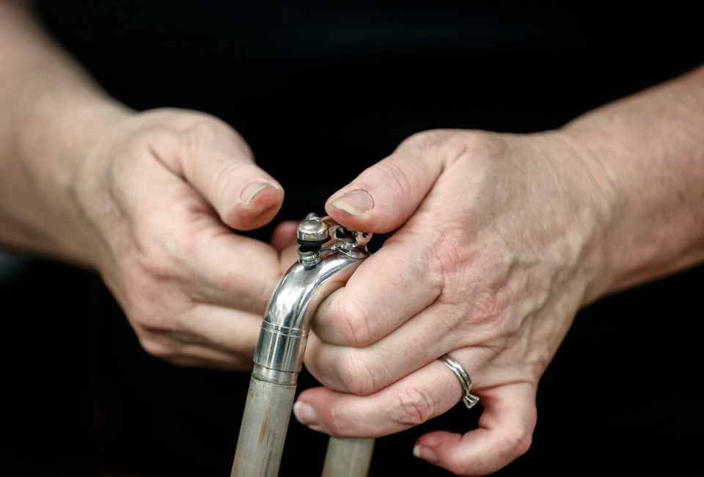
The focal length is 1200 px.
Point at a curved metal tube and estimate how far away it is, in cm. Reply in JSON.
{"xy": [298, 312], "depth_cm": 39.2}
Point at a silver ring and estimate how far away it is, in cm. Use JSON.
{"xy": [462, 379], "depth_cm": 42.7}
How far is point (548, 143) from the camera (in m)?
0.46
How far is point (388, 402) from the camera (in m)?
0.42
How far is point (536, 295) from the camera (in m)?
0.44
